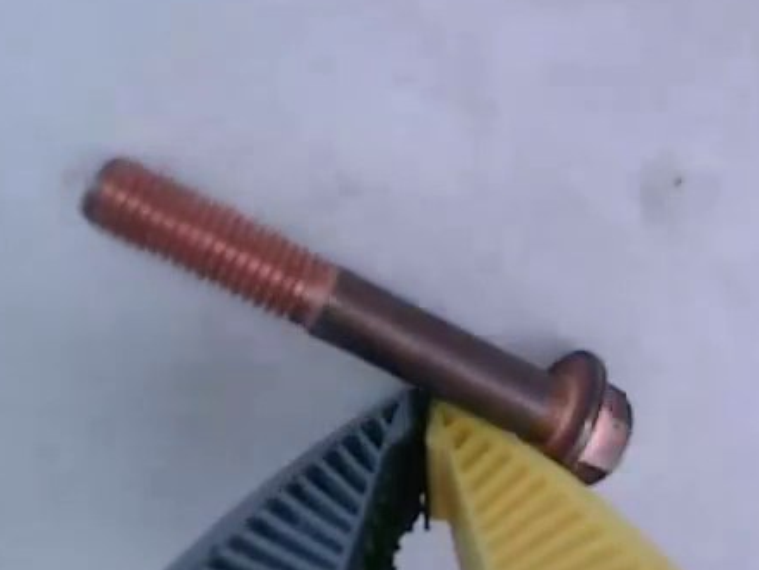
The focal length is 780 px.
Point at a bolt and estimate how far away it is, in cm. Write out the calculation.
Pixel: (354, 316)
Opposite edges: (103, 164), (626, 438)
Span in pixels = sqrt((626 - 103)**2 + (438 - 164)**2) = 590 px
Physical span ~ 8.7 cm
Depth = focal length * physical span / span in pixels = 780 * 8.7 / 590 = 11.5 cm
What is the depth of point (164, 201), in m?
0.103
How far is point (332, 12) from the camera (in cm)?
9.4
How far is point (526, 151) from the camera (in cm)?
11.2
